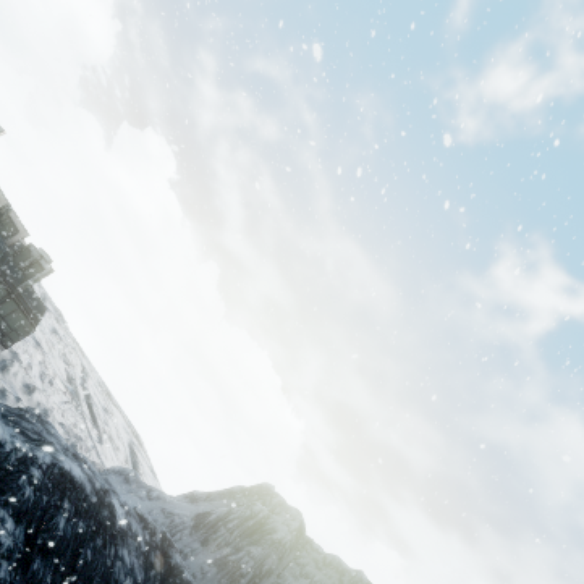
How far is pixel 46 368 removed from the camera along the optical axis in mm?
35528

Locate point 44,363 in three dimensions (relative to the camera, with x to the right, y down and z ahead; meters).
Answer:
(-18.48, 5.41, 36.17)

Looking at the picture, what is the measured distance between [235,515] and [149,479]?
29.7m

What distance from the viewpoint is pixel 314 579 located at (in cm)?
3255

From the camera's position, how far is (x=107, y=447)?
43273mm

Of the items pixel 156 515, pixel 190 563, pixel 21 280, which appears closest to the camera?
pixel 21 280

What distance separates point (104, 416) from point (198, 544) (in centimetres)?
2333

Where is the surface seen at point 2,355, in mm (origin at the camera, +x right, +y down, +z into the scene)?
(-15890, 3518, 26368)

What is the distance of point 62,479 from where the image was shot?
1469cm

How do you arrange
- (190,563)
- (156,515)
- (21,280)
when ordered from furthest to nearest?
(156,515) → (190,563) → (21,280)

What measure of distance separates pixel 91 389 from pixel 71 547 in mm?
39001

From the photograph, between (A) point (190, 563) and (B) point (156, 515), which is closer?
(A) point (190, 563)

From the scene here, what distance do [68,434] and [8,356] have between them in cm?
678

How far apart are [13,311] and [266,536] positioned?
21111mm

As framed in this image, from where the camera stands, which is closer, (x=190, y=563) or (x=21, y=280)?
(x=21, y=280)

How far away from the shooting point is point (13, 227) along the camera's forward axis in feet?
78.9

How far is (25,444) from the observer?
14.3 m

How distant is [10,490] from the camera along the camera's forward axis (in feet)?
41.0

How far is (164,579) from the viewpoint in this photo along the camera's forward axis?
843 inches

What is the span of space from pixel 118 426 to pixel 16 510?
47.5m

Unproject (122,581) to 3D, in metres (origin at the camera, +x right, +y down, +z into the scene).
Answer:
(-6.05, 10.39, 16.74)

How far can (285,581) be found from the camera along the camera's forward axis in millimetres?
31342
